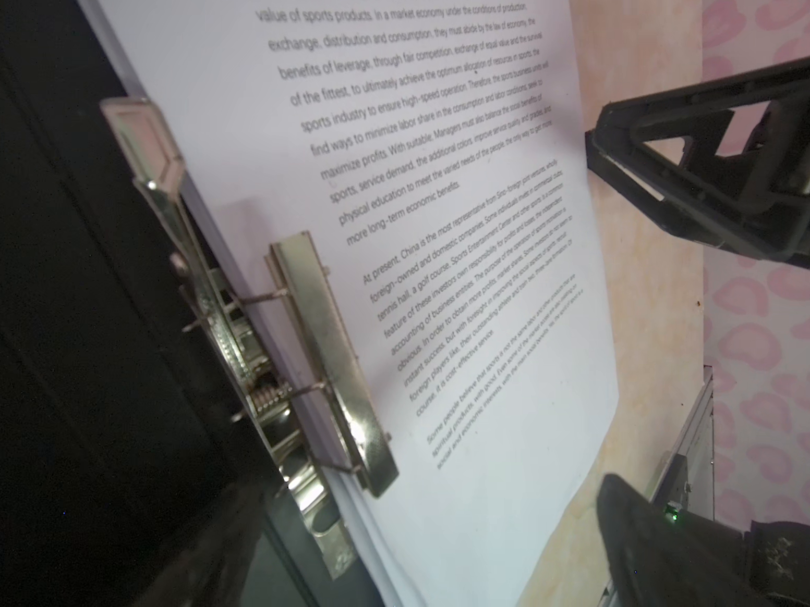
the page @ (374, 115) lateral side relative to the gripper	Left.
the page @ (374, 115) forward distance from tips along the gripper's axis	0.07 m.
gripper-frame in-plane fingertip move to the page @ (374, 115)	0.02 m to the left / 0.09 m up.
